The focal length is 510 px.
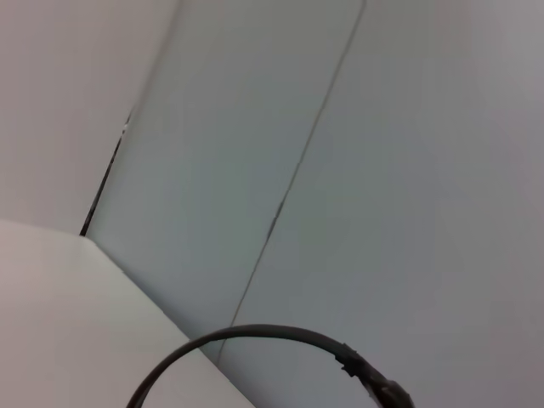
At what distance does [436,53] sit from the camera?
0.480 meters

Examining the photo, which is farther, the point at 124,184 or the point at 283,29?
the point at 124,184

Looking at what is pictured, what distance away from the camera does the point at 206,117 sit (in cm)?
70.2

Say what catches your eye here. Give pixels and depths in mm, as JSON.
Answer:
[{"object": "handle", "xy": [256, 334], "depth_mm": 559}]

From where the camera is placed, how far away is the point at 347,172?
52.2 centimetres

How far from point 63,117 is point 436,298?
0.594 metres

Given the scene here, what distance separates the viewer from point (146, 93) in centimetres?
81.8

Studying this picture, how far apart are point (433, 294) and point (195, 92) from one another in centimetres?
45.2

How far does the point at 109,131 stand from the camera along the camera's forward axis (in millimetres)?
818

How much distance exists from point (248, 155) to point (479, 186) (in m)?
0.289

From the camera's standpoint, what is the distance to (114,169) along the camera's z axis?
0.838 m

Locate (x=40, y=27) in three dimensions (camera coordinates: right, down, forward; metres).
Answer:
(-0.319, -0.239, 0.698)

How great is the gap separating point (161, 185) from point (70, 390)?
36.6cm

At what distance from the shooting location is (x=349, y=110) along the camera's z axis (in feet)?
1.759

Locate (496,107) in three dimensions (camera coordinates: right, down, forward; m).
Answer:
(0.182, -0.081, 0.432)

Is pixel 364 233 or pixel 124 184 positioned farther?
pixel 124 184

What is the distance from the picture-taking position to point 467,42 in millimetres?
461

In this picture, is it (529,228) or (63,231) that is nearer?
(529,228)
